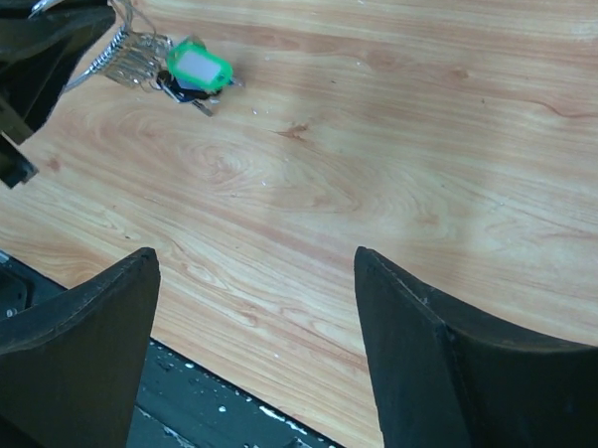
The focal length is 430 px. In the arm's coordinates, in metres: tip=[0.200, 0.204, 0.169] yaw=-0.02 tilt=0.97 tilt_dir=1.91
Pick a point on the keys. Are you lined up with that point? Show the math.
Keys: pixel (178, 71)
Going straight down, the gripper lands at: (355, 233)
Offset right in the picture ≈ -0.079 m
Offset up in the picture ≈ 0.096 m
Picture right, in the arm's axes = (cos(yaw), sin(yaw)) = (cos(-0.02), sin(-0.02)) = (1.000, -0.020)
Picture up, in the arm's axes = (-sin(yaw), cos(yaw)) = (0.020, 1.000)
Move = offset right * picture right + offset up * picture up = -0.079 * (1.000, -0.020) + 0.096 * (0.020, 1.000) = (-0.077, 0.098) m
Target = tip + move = (0.200, 0.204) + (-0.077, 0.098) = (0.123, 0.302) m
Distance to move = sqrt((-0.077)^2 + 0.098^2) = 0.125 m
Lined up (within 0.02 m)? 0.125 >= 0.02, so no
